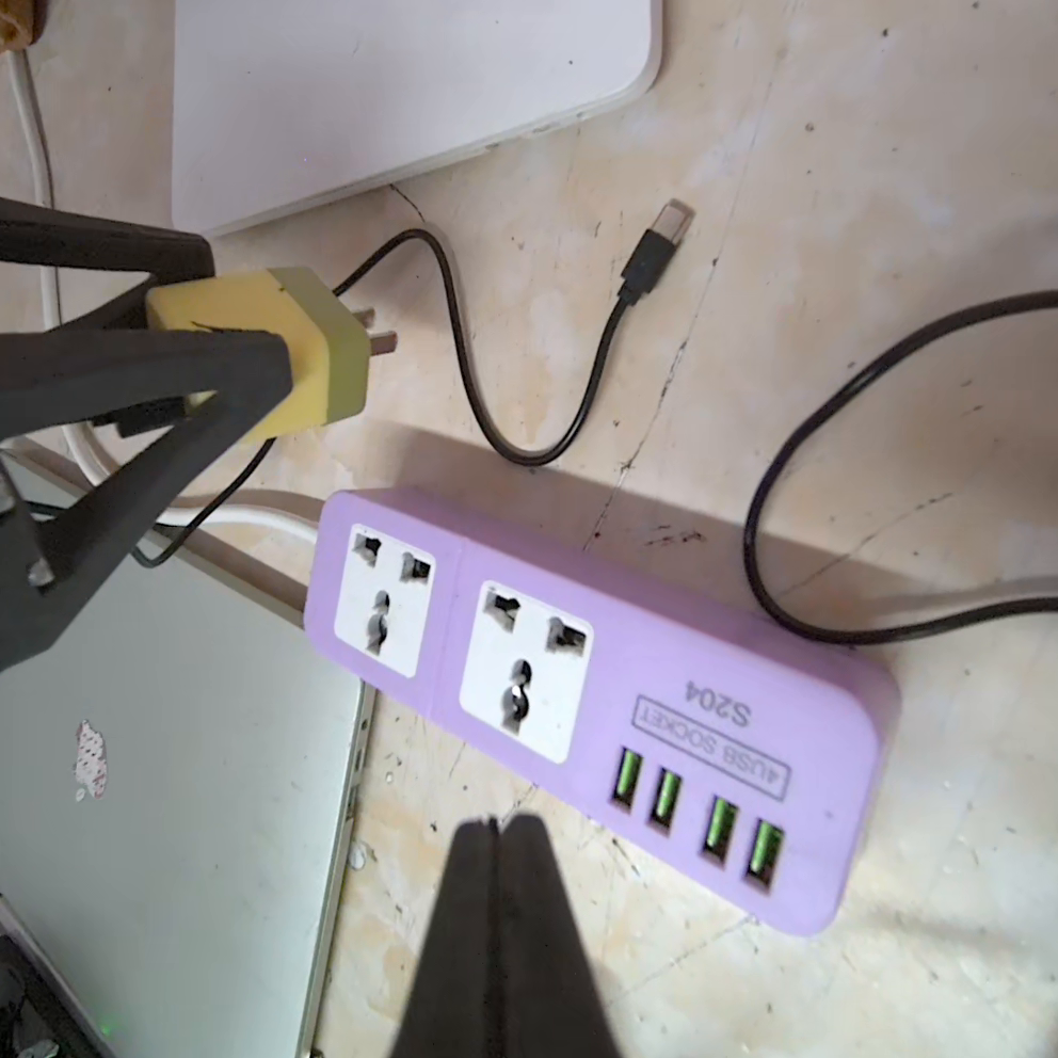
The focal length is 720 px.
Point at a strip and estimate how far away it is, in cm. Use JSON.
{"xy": [594, 688], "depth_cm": 16.9}
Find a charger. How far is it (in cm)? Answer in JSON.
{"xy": [322, 343], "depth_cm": 18.0}
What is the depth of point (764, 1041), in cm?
17.5
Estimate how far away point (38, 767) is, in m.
0.361
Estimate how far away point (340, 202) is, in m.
0.264
